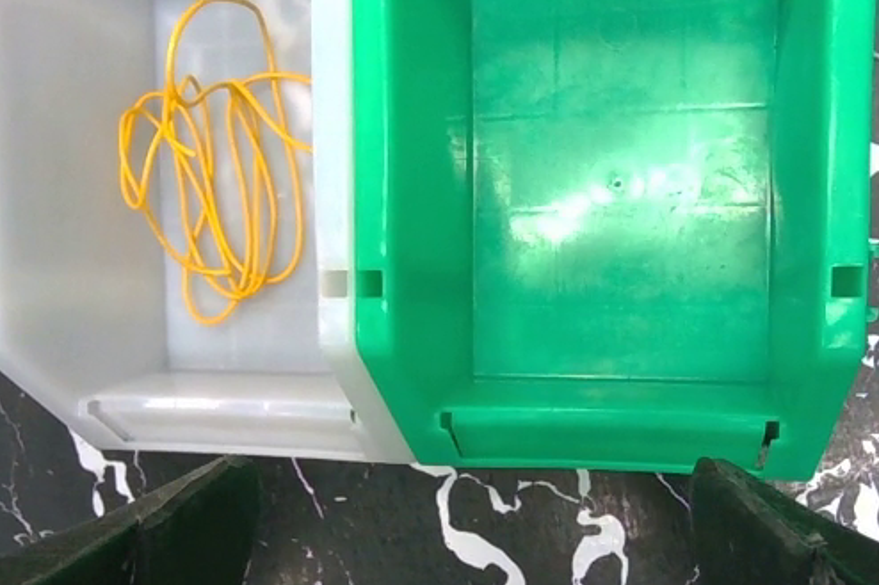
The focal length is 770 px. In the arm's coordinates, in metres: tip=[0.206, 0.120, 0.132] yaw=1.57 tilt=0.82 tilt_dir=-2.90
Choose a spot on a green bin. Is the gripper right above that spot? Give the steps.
Green bin: pixel (627, 397)
Going straight down, the gripper lands at: (544, 424)
Offset right in the picture ≈ 0.022 m
Offset up in the picture ≈ 0.007 m
Picture right, in the arm's axes = (cos(yaw), sin(yaw)) = (cos(1.57), sin(1.57)) = (0.001, 1.000)
Picture up, in the arm's axes = (-sin(yaw), cos(yaw)) = (-1.000, 0.001)
Move = offset right * picture right + offset up * picture up = 0.022 * (0.001, 1.000) + 0.007 * (-1.000, 0.001) = (-0.007, 0.022) m
Target = tip + move = (0.206, 0.120) + (-0.007, 0.022) = (0.199, 0.142) m
Length of the move = sqrt((-0.007)^2 + 0.022^2) = 0.023 m
Lined up (within 0.02 m)? 0.023 >= 0.02, so no
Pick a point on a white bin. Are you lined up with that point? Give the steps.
White bin: pixel (24, 306)
Going straight down, the gripper lands at: (544, 424)
Offset right in the picture ≈ -0.153 m
Offset up in the picture ≈ 0.035 m
Picture right, in the arm's axes = (cos(yaw), sin(yaw)) = (cos(1.57), sin(1.57)) = (0.001, 1.000)
Picture up, in the arm's axes = (-sin(yaw), cos(yaw)) = (-1.000, 0.001)
Move = offset right * picture right + offset up * picture up = -0.153 * (0.001, 1.000) + 0.035 * (-1.000, 0.001) = (-0.035, -0.153) m
Target = tip + move = (0.206, 0.120) + (-0.035, -0.153) = (0.171, -0.033) m
Length of the move = sqrt((-0.035)^2 + (-0.153)^2) = 0.157 m
Lined up (within 0.02 m)? 0.157 >= 0.02, so no
